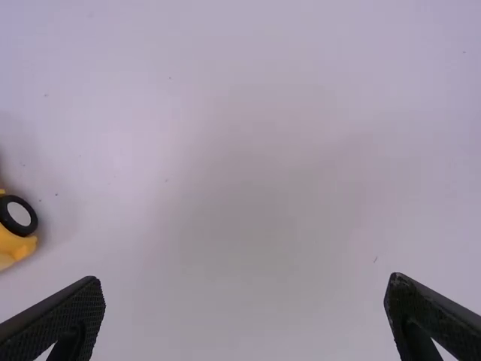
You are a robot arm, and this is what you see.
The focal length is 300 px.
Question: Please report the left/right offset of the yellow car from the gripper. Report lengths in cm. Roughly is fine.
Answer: left by 13 cm

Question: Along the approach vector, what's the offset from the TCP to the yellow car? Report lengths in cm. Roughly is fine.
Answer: 7 cm

